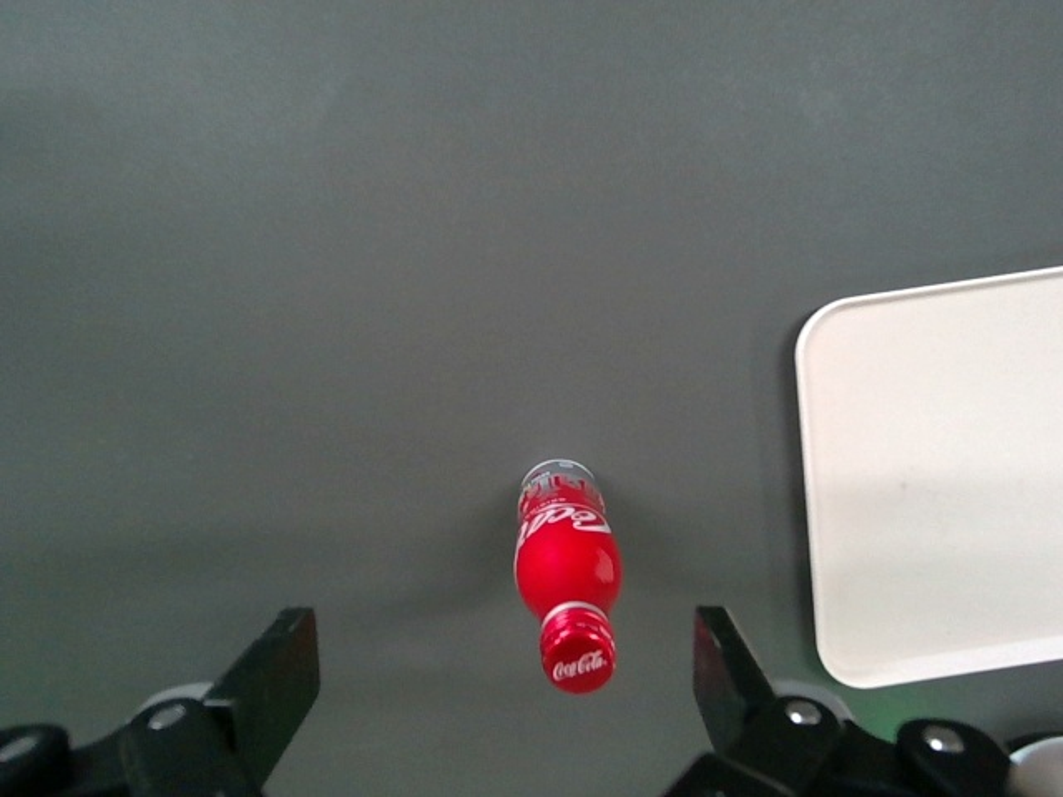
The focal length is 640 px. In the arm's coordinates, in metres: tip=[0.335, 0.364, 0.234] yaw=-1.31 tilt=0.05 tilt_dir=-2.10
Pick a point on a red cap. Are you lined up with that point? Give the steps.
Red cap: pixel (577, 648)
Spot straight below the gripper: (510, 420)
Offset right in the picture ~ 0.024 m
Offset up in the picture ~ -0.046 m
Picture right, in the arm's axes = (cos(yaw), sin(yaw)) = (cos(-1.31), sin(-1.31)) = (0.258, -0.966)
Picture up, in the arm's axes = (-sin(yaw), cos(yaw)) = (0.966, 0.258)
Move = offset right * picture right + offset up * picture up = 0.024 * (0.258, -0.966) + (-0.046) * (0.966, 0.258) = (-0.038, -0.035) m
Goal = tip + move = (0.335, 0.364) + (-0.038, -0.035) = (0.297, 0.329) m
Length of the move = sqrt((-0.038)**2 + (-0.035)**2) = 0.052 m
Lined up (within 0.02 m)? 0.052 >= 0.02, so no
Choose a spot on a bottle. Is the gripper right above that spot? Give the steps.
Bottle: pixel (567, 563)
Spot straight below the gripper: (510, 420)
Offset right in the picture ~ 0.023 m
Offset up in the picture ~ -0.033 m
Picture right, in the arm's axes = (cos(yaw), sin(yaw)) = (cos(-1.31), sin(-1.31)) = (0.258, -0.966)
Picture up, in the arm's axes = (-sin(yaw), cos(yaw)) = (0.966, 0.258)
Move = offset right * picture right + offset up * picture up = 0.023 * (0.258, -0.966) + (-0.033) * (0.966, 0.258) = (-0.026, -0.031) m
Goal = tip + move = (0.335, 0.364) + (-0.026, -0.031) = (0.309, 0.333) m
Length of the move = sqrt((-0.026)**2 + (-0.031)**2) = 0.040 m
Lined up (within 0.02 m)? 0.040 >= 0.02, so no
